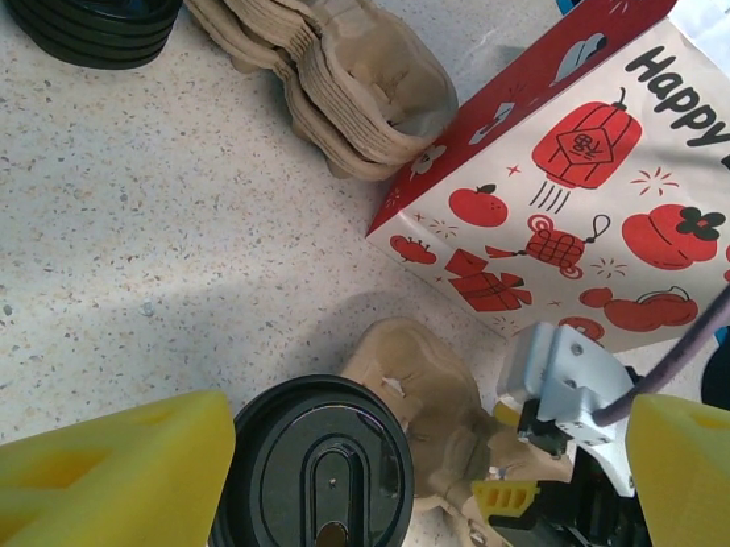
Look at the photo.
Operator: Relative to the gripper, is the red strawberry-print paper bag at (616, 174) on the right or the left in this photo?
Robot: right
Operator: with the black lid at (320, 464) stationary, does the gripper need to move left to line up with it? Answer yes or no.
Robot: Yes.
Operator: Is advancing the gripper 1.3 inches too little to take its fingertips up to the black lid? Answer yes or no.
Robot: Yes.
